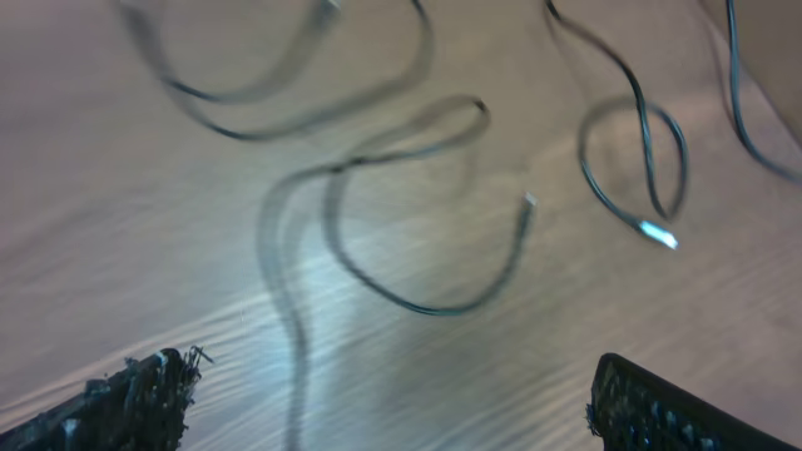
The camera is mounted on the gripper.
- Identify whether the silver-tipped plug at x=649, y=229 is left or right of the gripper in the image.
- Easy: right.
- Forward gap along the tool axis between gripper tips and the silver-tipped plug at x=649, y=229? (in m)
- Looks like 0.243 m.
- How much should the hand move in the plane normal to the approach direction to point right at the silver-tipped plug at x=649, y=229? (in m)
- Move the gripper 0.215 m to the right and 0.078 m down.
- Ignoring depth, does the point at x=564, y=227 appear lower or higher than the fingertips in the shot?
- The point at x=564, y=227 is higher in the shot.
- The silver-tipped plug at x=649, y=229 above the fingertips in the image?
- Yes.
